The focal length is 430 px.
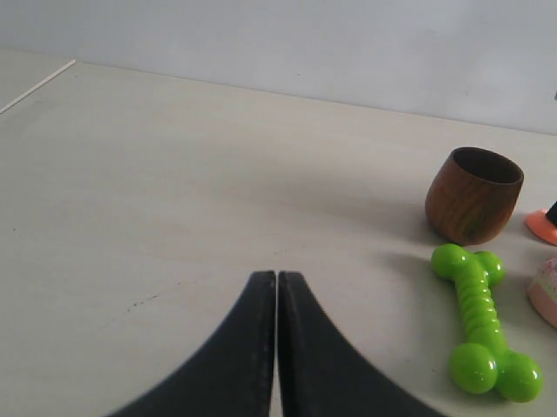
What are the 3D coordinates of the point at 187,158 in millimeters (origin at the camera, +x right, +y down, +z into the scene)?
(-102, -35, 491)

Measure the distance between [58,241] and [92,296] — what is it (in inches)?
2.82

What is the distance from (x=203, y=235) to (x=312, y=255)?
100 millimetres

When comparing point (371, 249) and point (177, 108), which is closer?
point (371, 249)

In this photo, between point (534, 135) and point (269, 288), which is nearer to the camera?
point (269, 288)

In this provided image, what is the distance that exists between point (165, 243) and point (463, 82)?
0.505 meters

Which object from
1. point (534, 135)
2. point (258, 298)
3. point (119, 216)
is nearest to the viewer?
point (258, 298)

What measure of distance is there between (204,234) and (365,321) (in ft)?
0.517

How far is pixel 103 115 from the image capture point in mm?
551

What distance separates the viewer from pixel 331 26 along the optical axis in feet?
2.020

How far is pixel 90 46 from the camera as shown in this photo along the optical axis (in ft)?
2.195

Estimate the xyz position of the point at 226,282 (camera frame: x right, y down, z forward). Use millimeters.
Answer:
(-40, 75, 345)

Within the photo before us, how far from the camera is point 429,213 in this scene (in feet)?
1.405

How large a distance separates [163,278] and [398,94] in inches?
18.78

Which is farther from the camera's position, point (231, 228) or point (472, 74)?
point (472, 74)

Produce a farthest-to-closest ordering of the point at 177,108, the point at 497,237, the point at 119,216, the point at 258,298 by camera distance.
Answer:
the point at 177,108 > the point at 497,237 > the point at 119,216 > the point at 258,298

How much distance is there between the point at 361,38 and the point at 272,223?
1.150 ft

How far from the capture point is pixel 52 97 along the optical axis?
0.573 meters

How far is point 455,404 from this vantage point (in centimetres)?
28.3

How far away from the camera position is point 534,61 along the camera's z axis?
616mm

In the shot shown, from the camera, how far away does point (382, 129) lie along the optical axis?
0.613 metres

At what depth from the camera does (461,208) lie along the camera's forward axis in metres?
0.396

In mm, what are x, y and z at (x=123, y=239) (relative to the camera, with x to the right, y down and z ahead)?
(-133, 43, 372)
